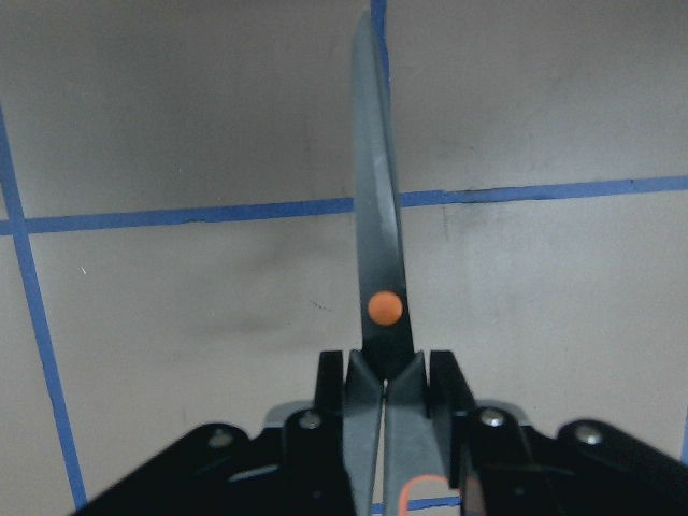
**Give the depth of point (x=235, y=303) relative to the camera.
Options: 0.127 m | 0.344 m | 0.077 m | 0.209 m**
0.344 m

**distance point (x=435, y=96) and point (x=505, y=20)
Options: 0.062 m | 0.135 m**
0.062 m

**Let me know the depth of point (x=587, y=143).
Options: 0.071 m | 0.155 m | 0.336 m | 0.033 m**
0.336 m

**Report the depth value at point (x=259, y=347).
Options: 0.564 m | 0.352 m**
0.352 m

**Would you say point (x=186, y=38) sits under 0.2 m away from the camera?
Options: No | Yes**
No

**i need the depth for point (x=435, y=96)
Options: 0.322 m | 0.556 m | 0.186 m | 0.962 m**
0.322 m

**How distant is point (x=587, y=143) from point (x=186, y=38)?
Options: 0.157 m | 0.266 m**
0.266 m

**what depth is point (x=203, y=178) at
Options: 0.693 m | 0.473 m | 0.220 m | 0.323 m**
0.323 m

